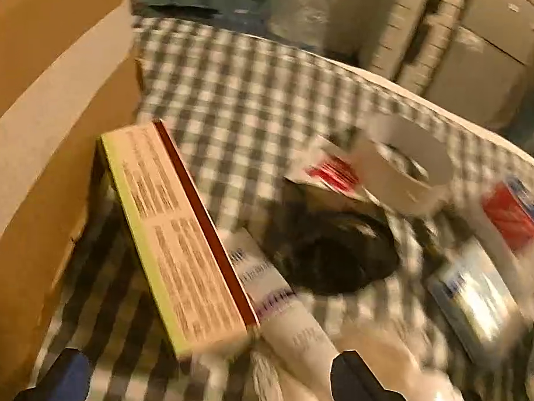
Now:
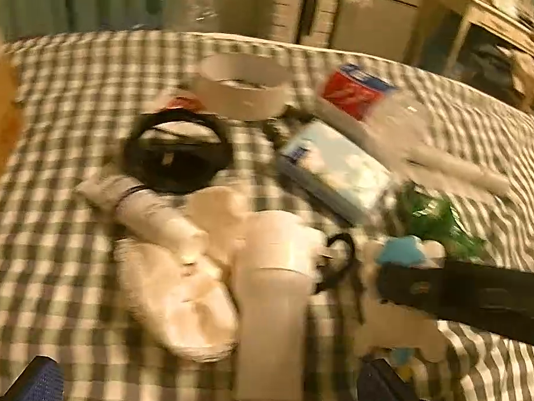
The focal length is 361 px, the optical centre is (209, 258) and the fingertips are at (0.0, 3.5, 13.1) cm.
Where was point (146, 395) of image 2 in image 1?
out of view
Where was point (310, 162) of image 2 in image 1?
[464, 297]
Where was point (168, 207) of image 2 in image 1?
[326, 341]
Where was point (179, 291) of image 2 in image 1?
out of view
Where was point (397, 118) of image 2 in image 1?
out of view
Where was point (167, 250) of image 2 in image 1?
[317, 400]
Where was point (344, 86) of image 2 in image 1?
[509, 207]
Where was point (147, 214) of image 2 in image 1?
[301, 343]
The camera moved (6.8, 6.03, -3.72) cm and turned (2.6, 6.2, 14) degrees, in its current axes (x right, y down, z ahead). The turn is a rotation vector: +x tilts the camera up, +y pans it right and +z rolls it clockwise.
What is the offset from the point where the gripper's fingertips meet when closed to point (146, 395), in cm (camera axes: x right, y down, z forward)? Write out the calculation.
In image 1: out of view, so can't triangulate
Depth by eye ≈ 16.5 cm
Right of the camera ≈ -3.1 cm
Down from the camera ≈ 6.7 cm
Offset = (right, down, depth) − fingertips = (-3.1, 6.7, 16.5) − (0.0, 3.5, 13.1) = (-3.1, 3.2, 3.4) cm
If I closed now, would that point be between the fingertips? no
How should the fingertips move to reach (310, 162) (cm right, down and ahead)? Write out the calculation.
In image 1: (464, 297)
Lens distortion: too large to triangulate
Depth by eye ≈ 22.4 cm
Right of the camera ≈ 6.6 cm
Down from the camera ≈ -6.3 cm
Offset = (right, down, depth) − fingertips = (6.6, -6.3, 22.4) − (0.0, 3.5, 13.1) = (6.6, -9.8, 9.3) cm
If I closed now, would that point be between the fingertips? no
